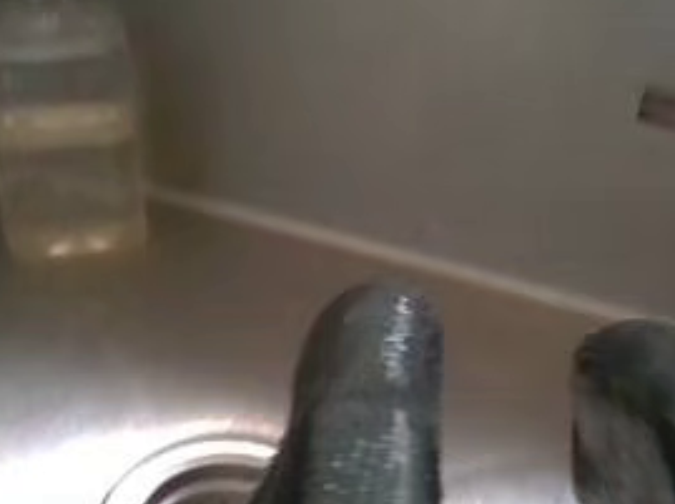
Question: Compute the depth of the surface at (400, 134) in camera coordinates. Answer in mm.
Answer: Around 509 millimetres

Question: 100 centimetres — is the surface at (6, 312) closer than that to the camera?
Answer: Yep

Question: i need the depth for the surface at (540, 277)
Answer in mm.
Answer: Around 524 millimetres

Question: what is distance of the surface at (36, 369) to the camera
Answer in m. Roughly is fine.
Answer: Around 0.49 metres

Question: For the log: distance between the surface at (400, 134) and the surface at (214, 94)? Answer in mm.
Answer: Around 102 millimetres

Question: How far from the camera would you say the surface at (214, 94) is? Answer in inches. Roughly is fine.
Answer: Around 21 inches

